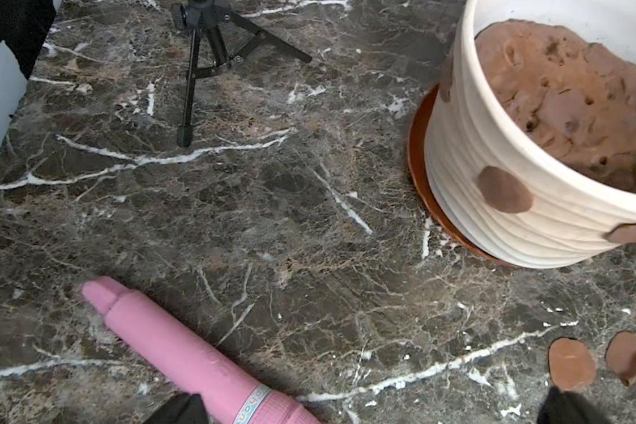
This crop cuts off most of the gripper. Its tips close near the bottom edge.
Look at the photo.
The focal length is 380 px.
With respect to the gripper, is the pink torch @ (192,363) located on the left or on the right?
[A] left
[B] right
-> [A] left
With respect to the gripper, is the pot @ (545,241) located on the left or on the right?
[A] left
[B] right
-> [B] right
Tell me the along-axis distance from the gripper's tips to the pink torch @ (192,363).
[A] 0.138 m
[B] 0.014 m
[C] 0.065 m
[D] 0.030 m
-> [A] 0.138 m
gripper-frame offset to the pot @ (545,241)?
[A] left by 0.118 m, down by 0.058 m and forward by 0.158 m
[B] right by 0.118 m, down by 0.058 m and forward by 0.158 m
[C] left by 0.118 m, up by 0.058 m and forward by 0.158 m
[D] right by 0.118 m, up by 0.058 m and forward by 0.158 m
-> [B] right by 0.118 m, down by 0.058 m and forward by 0.158 m
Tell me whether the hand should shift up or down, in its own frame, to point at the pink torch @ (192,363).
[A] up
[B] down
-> [B] down
